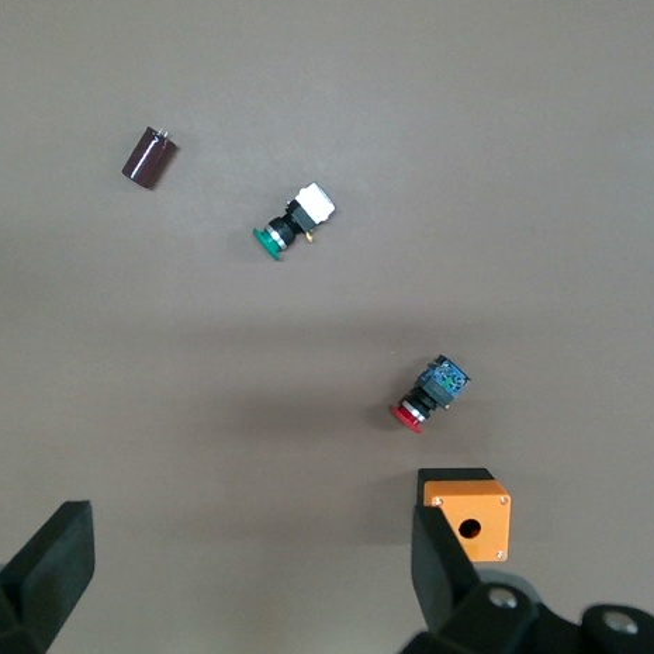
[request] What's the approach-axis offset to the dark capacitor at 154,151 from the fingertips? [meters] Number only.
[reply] 0.371
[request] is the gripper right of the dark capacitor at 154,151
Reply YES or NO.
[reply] YES
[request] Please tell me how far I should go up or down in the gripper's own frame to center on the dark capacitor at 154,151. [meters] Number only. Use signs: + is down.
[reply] -0.176
